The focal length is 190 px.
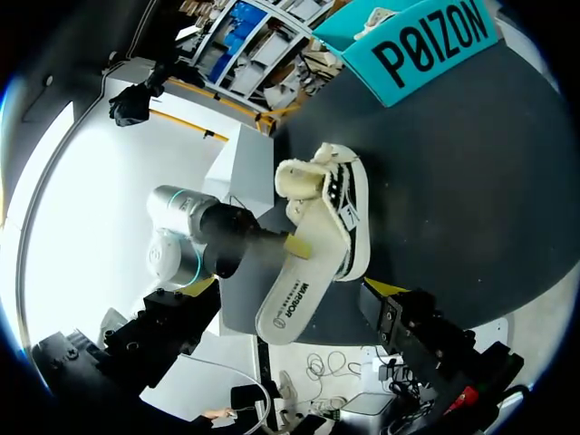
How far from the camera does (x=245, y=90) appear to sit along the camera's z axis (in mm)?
1992

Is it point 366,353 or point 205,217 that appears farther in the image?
point 366,353

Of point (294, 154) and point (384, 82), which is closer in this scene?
point (384, 82)

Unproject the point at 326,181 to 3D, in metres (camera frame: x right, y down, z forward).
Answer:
(0.051, -0.049, 0.272)

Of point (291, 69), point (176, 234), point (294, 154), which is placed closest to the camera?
point (176, 234)

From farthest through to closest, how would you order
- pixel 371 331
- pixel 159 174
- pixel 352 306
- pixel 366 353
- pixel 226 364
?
pixel 159 174
pixel 226 364
pixel 366 353
pixel 352 306
pixel 371 331

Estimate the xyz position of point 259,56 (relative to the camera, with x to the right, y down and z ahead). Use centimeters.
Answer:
(-34.7, -172.3, 153.0)

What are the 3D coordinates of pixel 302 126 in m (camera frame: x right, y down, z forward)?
(0.033, -0.274, 0.546)

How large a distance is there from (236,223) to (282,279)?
4.08 inches

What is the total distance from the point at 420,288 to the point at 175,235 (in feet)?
1.434

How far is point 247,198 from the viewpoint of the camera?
0.502 m

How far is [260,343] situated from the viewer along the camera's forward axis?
58.84 inches

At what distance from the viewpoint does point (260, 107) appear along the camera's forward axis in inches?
88.13

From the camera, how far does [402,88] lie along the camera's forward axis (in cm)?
25.9

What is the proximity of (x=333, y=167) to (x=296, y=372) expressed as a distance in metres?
1.623

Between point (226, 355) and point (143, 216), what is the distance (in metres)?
1.385

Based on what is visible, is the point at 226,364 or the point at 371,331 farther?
the point at 226,364

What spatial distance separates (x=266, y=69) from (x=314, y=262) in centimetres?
231.8

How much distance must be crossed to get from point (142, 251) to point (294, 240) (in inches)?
58.86

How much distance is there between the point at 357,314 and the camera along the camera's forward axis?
26.9 centimetres

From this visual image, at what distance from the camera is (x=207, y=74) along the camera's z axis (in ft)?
6.184

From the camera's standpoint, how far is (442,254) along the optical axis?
19.3 cm

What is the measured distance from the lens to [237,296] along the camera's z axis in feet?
1.955
